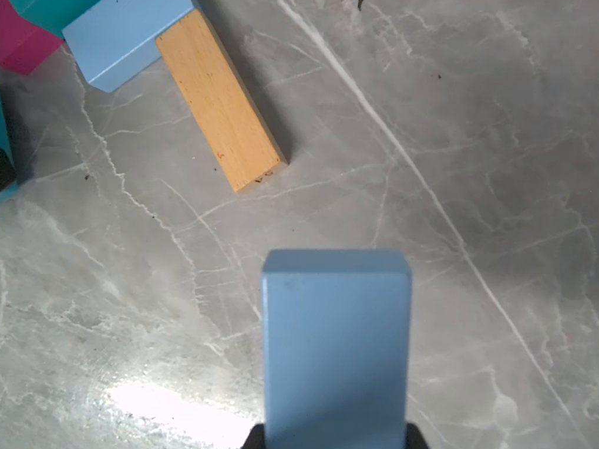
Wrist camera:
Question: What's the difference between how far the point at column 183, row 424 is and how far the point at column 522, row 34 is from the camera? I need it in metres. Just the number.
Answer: 0.028

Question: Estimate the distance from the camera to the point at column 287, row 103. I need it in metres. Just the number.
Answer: 0.183

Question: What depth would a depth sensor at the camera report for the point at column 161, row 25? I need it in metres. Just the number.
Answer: 0.179

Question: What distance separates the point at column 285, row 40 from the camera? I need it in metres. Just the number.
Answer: 0.183

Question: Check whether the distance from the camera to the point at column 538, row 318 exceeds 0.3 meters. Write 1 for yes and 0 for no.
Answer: 0

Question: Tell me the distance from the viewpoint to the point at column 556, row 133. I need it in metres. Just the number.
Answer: 0.162

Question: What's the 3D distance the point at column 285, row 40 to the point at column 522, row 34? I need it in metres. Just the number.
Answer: 0.103

